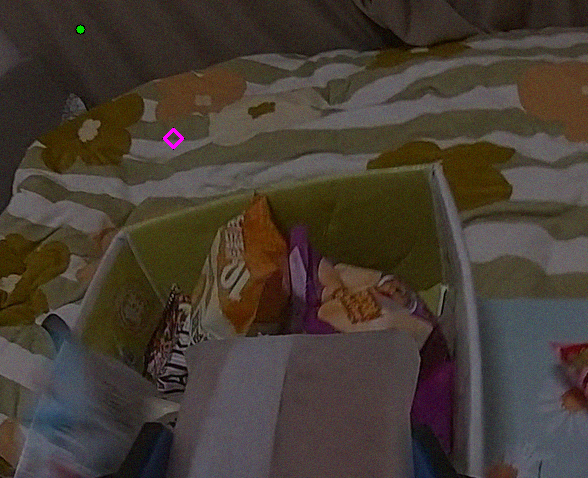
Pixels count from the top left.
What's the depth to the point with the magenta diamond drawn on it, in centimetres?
110cm
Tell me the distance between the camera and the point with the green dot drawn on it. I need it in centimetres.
129cm
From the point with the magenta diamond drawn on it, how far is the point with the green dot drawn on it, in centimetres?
60cm
